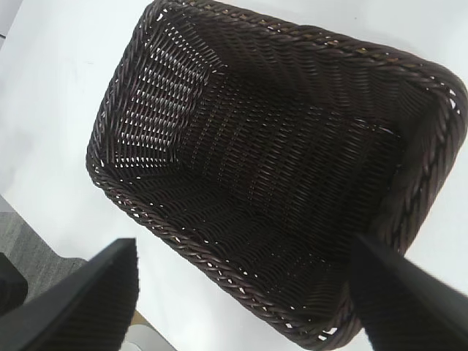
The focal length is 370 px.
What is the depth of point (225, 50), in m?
0.36
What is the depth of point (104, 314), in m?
0.09
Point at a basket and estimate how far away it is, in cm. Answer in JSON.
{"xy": [260, 139], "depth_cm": 37.5}
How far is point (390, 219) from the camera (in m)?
0.22
